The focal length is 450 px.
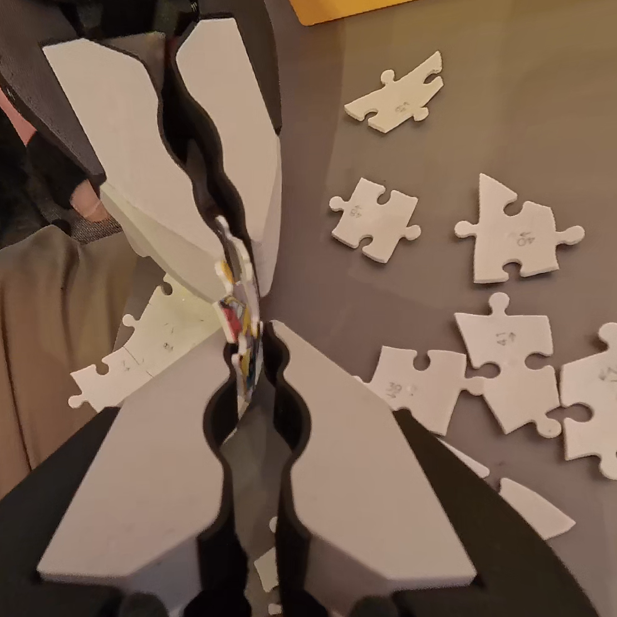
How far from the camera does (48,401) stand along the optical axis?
0.876ft

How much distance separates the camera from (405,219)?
179 millimetres

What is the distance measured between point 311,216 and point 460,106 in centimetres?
6.9

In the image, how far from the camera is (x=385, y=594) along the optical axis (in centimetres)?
5.9

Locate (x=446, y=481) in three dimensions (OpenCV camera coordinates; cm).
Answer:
(2.4, 3.1, 7.9)

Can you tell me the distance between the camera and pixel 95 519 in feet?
0.209

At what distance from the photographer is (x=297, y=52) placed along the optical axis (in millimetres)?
249

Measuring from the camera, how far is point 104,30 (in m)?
0.153

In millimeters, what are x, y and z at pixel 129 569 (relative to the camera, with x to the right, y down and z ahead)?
(-26, 37, 57)

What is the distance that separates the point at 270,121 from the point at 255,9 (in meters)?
0.039

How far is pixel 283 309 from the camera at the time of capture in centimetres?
18.3

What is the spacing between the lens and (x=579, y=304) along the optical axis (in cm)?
14.5

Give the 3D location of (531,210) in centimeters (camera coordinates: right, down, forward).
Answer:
(7.1, -3.0, 16.2)

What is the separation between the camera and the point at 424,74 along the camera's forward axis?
20.5 centimetres

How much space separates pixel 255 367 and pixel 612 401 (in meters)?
0.097

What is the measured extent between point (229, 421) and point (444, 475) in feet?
0.156
